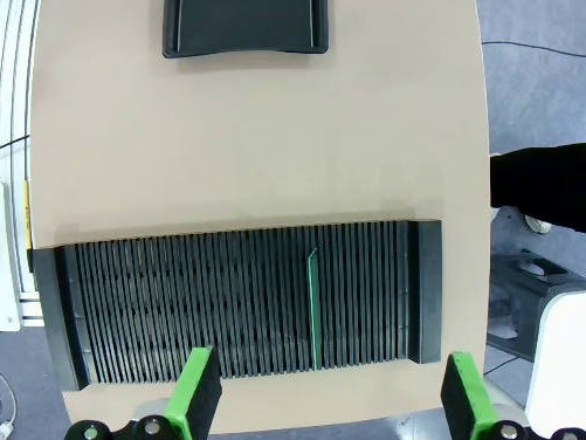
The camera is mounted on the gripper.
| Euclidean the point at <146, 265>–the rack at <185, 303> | 6 cm |
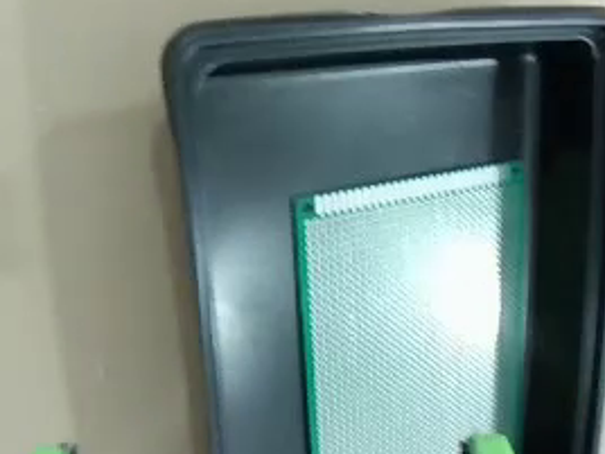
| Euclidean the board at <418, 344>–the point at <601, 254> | 6 cm |
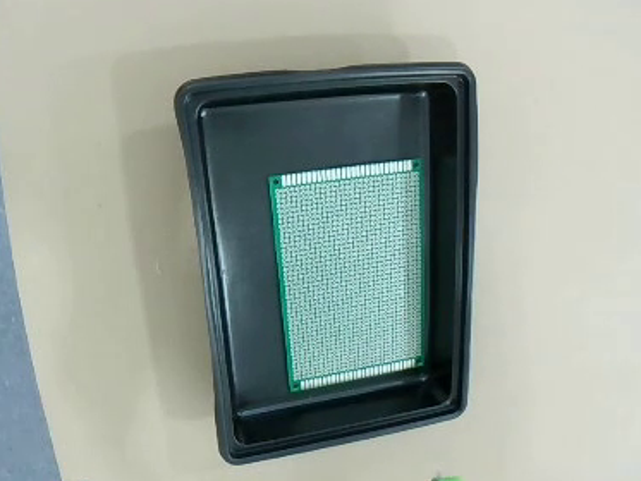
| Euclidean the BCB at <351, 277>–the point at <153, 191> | 11 cm |
